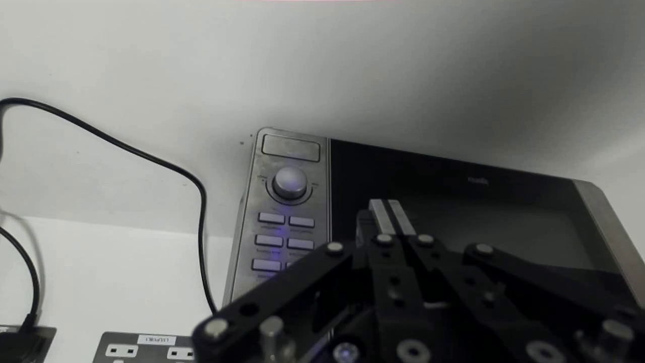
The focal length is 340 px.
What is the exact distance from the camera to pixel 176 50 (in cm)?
31.0

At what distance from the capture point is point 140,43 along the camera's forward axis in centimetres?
30.6

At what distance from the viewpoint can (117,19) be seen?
288 millimetres

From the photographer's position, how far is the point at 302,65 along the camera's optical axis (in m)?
0.322

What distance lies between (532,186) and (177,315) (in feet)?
1.712

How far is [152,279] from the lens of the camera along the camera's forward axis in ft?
1.783

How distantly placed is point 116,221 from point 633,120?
704 millimetres

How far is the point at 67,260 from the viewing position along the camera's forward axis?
532mm

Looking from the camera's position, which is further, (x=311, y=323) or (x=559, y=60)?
(x=559, y=60)

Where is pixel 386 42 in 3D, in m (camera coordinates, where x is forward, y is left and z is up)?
(0.301, -0.061, 0.121)

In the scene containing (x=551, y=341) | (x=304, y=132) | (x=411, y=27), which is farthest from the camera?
(x=304, y=132)

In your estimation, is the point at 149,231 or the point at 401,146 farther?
the point at 149,231

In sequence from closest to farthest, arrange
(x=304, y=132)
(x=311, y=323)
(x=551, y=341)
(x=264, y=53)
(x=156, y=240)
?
(x=551, y=341), (x=311, y=323), (x=264, y=53), (x=304, y=132), (x=156, y=240)

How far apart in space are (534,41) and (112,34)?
1.201 ft

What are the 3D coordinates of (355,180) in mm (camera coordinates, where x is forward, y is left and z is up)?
(351, -38, 0)

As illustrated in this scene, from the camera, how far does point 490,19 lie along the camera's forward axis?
11.19 inches

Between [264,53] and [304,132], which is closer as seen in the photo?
[264,53]

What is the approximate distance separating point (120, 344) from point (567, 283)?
0.558 metres

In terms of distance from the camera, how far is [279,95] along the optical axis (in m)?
0.350

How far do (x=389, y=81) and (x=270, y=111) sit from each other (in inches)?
4.98

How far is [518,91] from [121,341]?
0.591m

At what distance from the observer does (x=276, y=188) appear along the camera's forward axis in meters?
0.316

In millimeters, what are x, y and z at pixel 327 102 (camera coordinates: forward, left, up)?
(357, -11, 82)
